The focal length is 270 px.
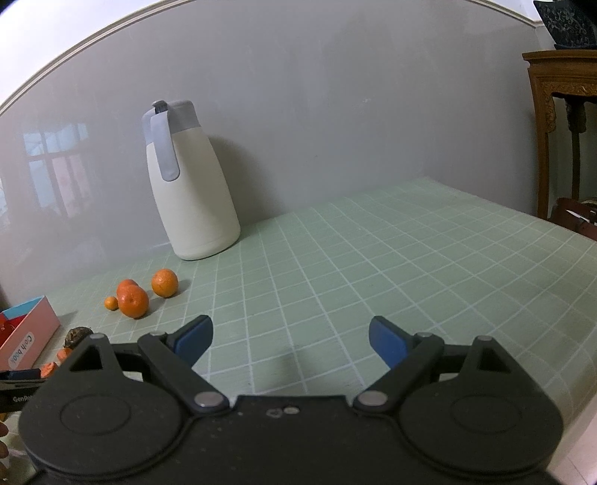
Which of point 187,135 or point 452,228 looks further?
point 187,135

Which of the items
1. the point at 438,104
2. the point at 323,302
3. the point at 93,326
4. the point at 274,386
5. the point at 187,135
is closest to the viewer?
the point at 274,386

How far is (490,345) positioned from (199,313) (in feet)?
0.926

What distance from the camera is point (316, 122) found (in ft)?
1.670

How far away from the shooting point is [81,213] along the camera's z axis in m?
0.485

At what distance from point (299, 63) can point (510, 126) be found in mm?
657

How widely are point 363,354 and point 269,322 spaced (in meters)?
0.099

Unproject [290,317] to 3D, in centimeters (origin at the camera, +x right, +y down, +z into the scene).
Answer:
(-0.1, 5.8, 25.2)

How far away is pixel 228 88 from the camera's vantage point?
456 millimetres

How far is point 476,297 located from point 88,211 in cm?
68.2

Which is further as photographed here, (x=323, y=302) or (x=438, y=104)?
(x=438, y=104)

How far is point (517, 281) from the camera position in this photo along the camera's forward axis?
19.4 centimetres

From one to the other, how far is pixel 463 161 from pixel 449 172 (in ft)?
0.195

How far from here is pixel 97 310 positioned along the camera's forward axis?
1.171ft

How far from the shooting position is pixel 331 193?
0.566 metres

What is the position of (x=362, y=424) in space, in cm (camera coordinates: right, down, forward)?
(1.5, 3.5, 4.9)

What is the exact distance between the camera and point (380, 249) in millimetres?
326

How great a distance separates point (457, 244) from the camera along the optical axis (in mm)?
285

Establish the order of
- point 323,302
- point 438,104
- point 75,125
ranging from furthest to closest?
point 438,104 → point 75,125 → point 323,302

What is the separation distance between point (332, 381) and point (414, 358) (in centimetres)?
11.3

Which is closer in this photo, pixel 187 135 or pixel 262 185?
pixel 187 135

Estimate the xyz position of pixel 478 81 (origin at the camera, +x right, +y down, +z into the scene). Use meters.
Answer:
(0.506, -0.471, 0.515)

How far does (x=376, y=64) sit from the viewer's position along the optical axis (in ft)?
1.568
